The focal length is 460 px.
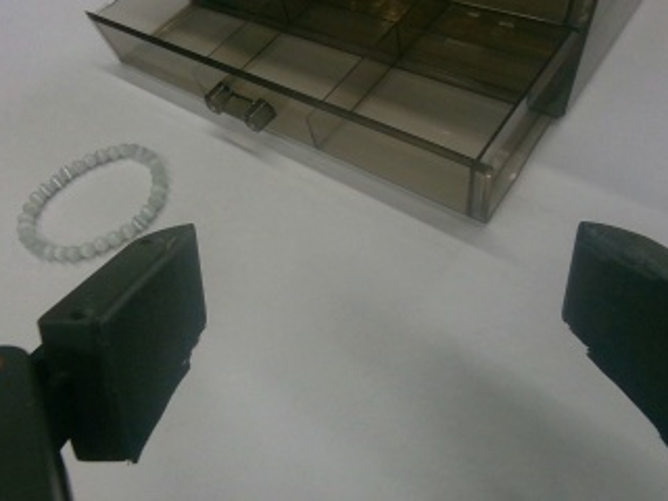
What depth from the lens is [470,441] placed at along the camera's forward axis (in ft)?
0.409

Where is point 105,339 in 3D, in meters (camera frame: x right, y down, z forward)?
(-0.032, 0.012, 0.064)

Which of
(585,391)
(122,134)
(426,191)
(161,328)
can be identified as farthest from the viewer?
(122,134)

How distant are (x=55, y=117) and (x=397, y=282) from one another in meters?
0.208

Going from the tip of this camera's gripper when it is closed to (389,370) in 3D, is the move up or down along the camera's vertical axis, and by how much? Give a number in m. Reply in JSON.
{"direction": "down", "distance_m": 0.031}

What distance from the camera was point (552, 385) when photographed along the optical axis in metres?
0.129

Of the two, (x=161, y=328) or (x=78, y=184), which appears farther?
(x=78, y=184)

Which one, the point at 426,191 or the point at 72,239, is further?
the point at 72,239

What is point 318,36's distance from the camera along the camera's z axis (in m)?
0.240

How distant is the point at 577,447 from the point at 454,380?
36 mm

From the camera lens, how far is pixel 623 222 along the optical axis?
153 mm

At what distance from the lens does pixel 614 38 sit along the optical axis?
198mm

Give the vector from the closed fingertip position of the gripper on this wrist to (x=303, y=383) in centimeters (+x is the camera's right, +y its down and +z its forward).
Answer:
(-2.3, 3.5, 3.1)

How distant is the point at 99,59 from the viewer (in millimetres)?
270

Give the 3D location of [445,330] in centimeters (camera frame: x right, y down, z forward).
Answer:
(3.6, 2.6, 14.3)

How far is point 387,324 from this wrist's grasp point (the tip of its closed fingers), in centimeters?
4.1

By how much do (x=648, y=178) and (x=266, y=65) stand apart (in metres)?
0.182

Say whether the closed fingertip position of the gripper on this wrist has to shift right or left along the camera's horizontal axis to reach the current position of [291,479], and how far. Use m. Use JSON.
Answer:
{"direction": "left", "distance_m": 0.025}

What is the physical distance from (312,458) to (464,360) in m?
0.053

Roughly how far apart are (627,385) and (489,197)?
0.282 ft

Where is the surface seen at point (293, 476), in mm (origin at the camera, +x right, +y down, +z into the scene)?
(-11, 64, 128)

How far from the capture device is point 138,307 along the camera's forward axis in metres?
0.072

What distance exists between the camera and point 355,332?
14.8cm

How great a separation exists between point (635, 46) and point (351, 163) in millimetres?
142

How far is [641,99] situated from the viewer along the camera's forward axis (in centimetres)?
18.1

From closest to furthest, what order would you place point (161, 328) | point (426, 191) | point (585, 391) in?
1. point (161, 328)
2. point (585, 391)
3. point (426, 191)

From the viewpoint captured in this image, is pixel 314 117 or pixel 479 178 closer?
pixel 479 178
